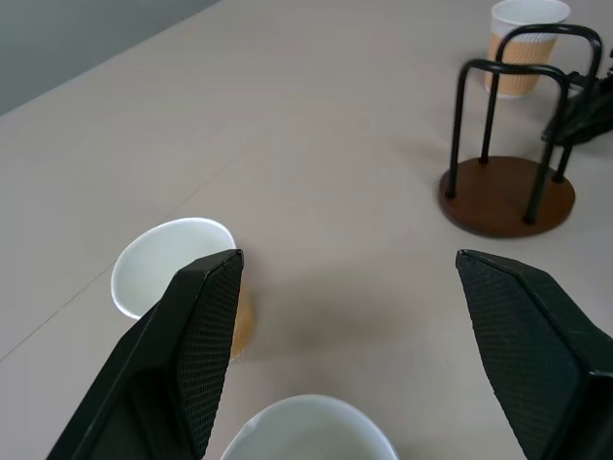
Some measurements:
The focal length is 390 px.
> Report the depth value at the surface at (394,226). Answer in cm. Number only.
33.0
> Report the depth value at the surface at (296,123). Answer in cm. Number only.
44.8
> Report the depth value at the surface at (139,268). Answer in cm. Number only.
24.7
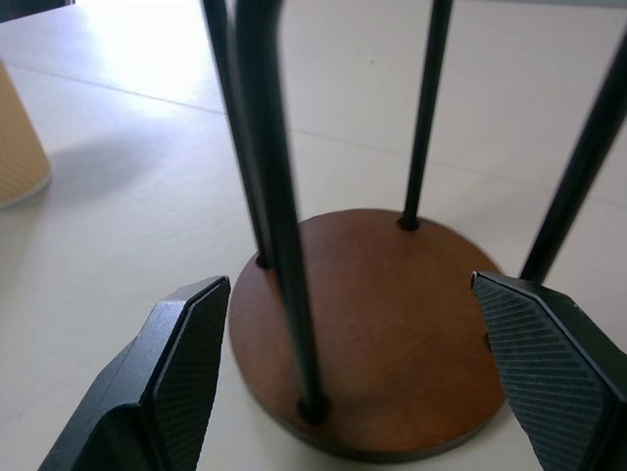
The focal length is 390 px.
> Report the depth value at the surface at (123,123). Answer in cm. Number only.
30.5
> Report the depth value at the surface at (341,413). Answer in cm. Number only.
12.3
> Report the depth value at the surface at (424,392). Answer in cm. Number only.
12.6
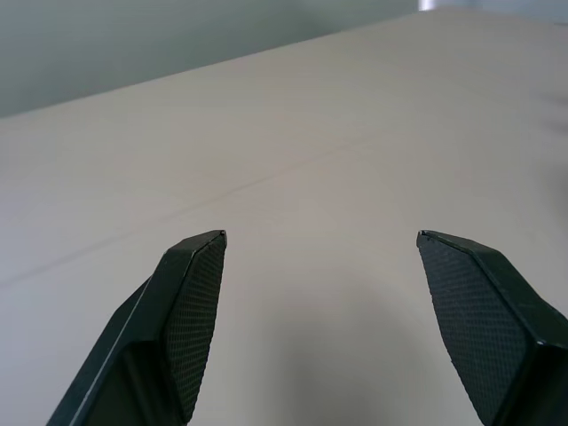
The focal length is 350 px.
> Report the depth value at the surface at (167,398). Answer in cm. Number only.
6.4
> Report the depth value at the surface at (166,365). Answer in cm. Number only.
6.1
> Report the depth value at the surface at (179,256). Answer in cm. Number only.
7.5
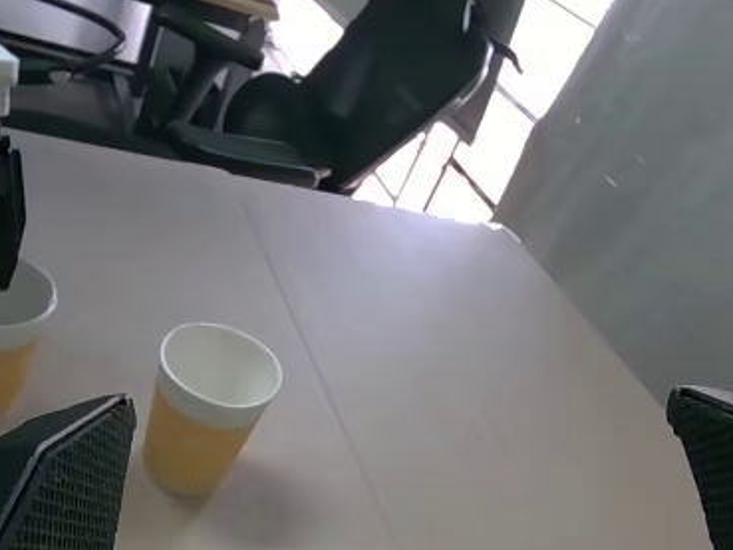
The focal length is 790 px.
> Report the depth value at the surface at (6,245). Answer in cm. Number only.
40.1
> Report the depth value at the surface at (296,342). Answer in cm. Number only.
62.5
> Report the depth value at the surface at (497,231). Answer in cm. Number only.
101.4
